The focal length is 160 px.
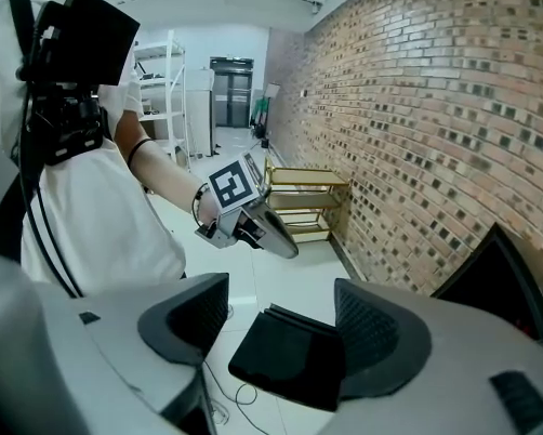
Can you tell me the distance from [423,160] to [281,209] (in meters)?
0.97

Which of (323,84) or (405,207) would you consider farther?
(323,84)

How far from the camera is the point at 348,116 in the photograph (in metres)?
1.13

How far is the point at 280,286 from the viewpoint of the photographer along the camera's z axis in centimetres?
121.8

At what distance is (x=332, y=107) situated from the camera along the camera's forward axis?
1338 millimetres

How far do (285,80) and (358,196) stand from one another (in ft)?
10.55

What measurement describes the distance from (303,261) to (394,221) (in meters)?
0.82

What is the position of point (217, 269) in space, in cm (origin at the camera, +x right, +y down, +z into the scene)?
(-43.1, 42.5, 128.7)

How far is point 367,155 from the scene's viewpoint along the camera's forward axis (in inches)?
39.80

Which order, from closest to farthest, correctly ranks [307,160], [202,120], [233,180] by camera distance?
[233,180]
[307,160]
[202,120]

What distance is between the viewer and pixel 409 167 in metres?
0.69

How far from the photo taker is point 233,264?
1335 mm

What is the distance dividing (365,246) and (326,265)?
0.40 metres

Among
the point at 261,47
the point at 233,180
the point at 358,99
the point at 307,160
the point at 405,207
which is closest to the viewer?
the point at 233,180

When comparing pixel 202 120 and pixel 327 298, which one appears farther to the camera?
pixel 202 120

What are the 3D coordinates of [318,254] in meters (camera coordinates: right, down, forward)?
(0.432, 0.354, 1.480)

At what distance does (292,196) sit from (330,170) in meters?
0.45

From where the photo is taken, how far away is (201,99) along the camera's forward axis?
8.050 ft

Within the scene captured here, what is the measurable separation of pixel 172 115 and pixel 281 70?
3.05m

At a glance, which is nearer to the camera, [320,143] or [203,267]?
[203,267]

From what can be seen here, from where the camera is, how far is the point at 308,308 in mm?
1081

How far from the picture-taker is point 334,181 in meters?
1.22

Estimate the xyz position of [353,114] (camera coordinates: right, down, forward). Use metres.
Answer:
(0.660, -0.835, 1.072)
